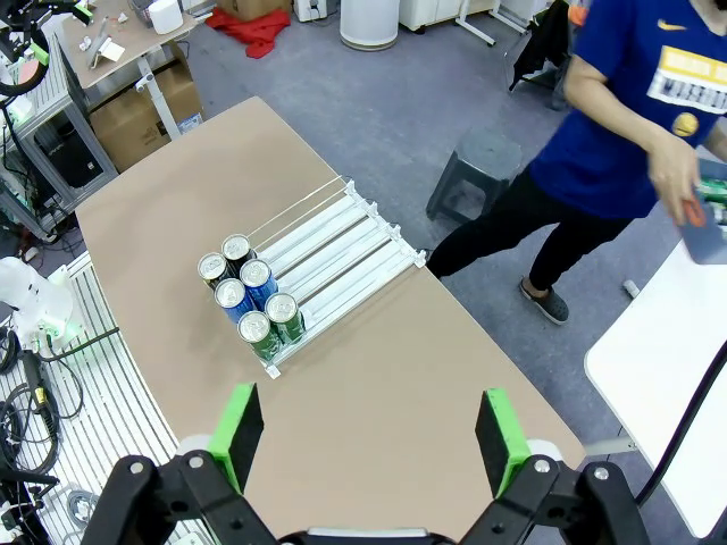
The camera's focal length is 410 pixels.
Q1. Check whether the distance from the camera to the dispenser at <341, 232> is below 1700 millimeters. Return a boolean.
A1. true

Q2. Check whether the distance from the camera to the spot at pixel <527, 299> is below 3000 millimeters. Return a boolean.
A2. true

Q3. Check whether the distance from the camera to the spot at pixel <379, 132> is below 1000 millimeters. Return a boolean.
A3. false

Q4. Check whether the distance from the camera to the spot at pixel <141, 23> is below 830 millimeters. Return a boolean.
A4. false

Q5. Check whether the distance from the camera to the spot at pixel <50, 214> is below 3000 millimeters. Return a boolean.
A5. true

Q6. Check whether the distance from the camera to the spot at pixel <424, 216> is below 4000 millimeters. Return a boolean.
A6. true

